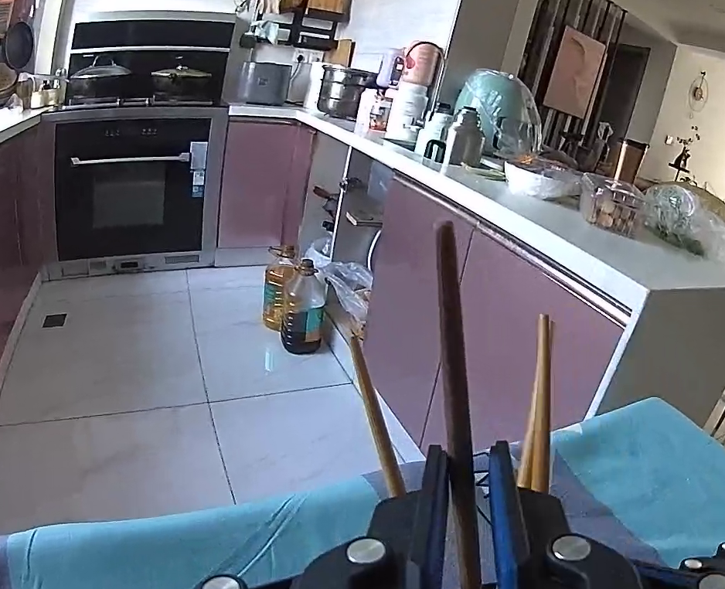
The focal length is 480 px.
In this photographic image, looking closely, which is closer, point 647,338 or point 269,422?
point 647,338

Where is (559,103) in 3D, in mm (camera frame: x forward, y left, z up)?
(3272, -1450, 1525)

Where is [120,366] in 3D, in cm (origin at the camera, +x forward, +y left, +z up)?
(152.9, 87.8, -22.9)

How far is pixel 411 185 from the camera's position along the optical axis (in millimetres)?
1176

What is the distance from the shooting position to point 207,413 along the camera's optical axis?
1397 millimetres

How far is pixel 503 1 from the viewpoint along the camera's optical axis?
1.50 metres

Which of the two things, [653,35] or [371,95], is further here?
[653,35]

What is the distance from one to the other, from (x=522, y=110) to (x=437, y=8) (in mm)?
564

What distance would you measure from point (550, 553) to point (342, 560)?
1.41 inches

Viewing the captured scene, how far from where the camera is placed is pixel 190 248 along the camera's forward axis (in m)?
2.21

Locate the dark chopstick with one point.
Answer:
(454, 379)

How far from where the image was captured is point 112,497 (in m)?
1.05

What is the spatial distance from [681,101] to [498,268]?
4.32 metres

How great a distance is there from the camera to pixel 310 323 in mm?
1749

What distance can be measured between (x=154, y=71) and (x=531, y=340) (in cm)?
214.9

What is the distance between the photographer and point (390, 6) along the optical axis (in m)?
1.96

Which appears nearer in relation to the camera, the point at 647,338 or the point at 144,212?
the point at 647,338

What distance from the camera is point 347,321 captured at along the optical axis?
168.1 centimetres
